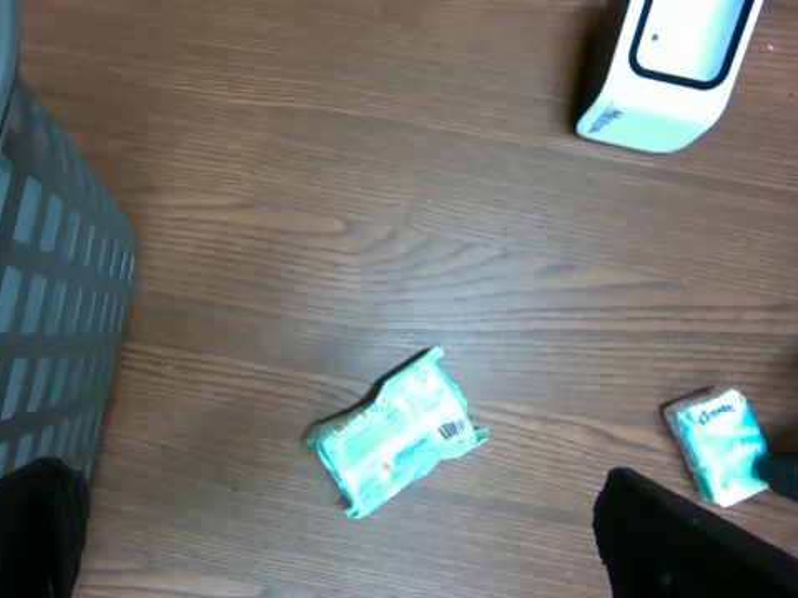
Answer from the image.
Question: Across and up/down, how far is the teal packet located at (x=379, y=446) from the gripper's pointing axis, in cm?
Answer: right by 3.0 cm, then down by 18.8 cm

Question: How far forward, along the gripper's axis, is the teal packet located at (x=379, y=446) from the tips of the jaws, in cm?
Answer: ~22.8 cm

